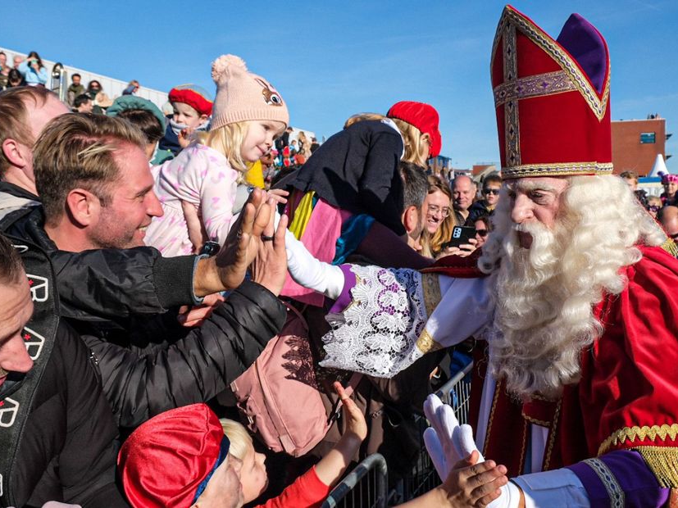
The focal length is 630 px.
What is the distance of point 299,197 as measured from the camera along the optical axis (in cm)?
314

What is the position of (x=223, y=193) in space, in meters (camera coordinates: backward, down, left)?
(-3.13, -0.29, 0.56)

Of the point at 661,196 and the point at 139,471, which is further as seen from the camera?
the point at 661,196

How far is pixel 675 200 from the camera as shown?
283 inches

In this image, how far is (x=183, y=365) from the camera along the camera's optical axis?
1.80m

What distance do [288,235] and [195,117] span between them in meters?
3.11

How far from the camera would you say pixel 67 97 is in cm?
1714

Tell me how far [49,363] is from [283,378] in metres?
1.39

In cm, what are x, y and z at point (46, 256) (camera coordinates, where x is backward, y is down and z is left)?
(-152, 0, 68)

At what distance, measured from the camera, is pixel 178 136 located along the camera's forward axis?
17.5ft

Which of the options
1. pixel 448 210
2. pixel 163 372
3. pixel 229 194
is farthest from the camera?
pixel 448 210

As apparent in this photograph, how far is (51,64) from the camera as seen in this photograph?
18590mm

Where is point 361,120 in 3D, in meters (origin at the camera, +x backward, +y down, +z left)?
(-3.22, -0.68, -0.12)

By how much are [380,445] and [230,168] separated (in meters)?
1.58

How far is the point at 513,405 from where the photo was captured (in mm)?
2242

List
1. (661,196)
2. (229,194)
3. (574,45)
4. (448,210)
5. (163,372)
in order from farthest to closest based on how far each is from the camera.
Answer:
1. (661,196)
2. (448,210)
3. (229,194)
4. (574,45)
5. (163,372)

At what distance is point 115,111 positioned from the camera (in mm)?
4849

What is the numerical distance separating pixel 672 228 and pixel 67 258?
5153 millimetres

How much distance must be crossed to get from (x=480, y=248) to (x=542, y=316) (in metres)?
0.46

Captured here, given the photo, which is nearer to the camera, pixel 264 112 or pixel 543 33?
pixel 543 33

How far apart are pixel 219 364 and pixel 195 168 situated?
61.8 inches

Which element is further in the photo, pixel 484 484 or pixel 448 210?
pixel 448 210

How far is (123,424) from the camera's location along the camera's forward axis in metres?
1.75
